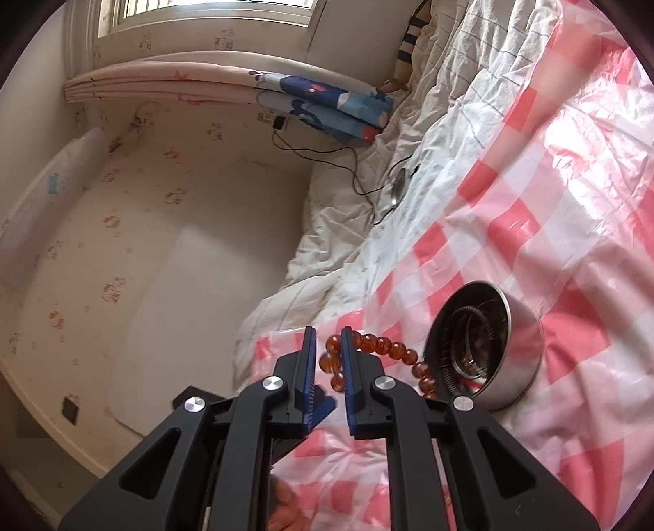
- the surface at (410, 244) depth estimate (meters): 0.395
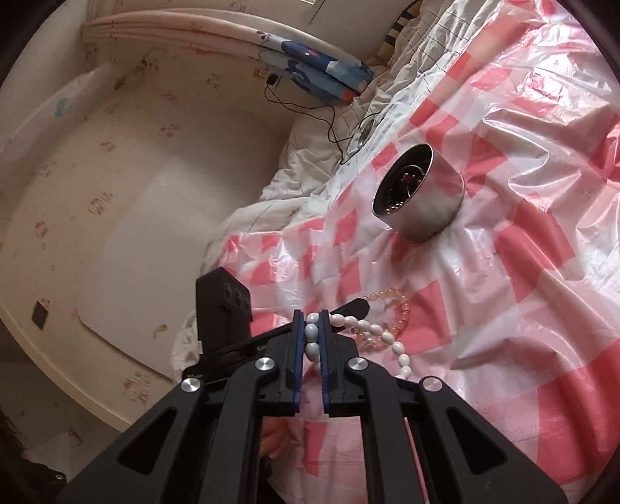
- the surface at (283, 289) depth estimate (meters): 0.460
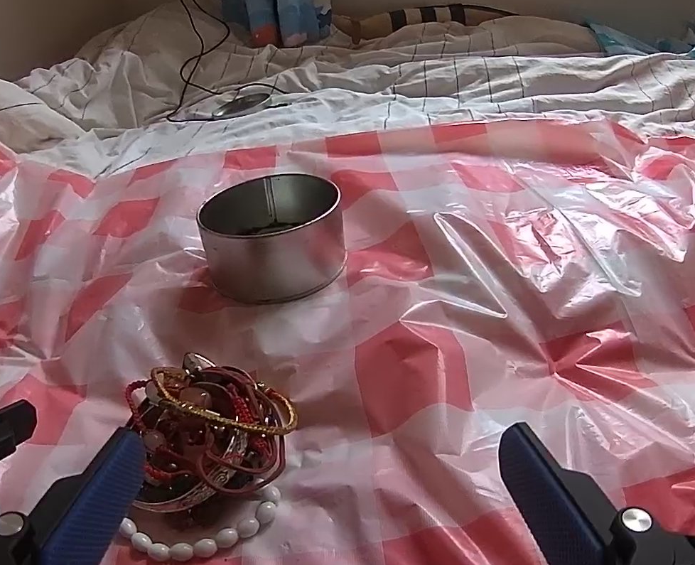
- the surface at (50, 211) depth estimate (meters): 0.379
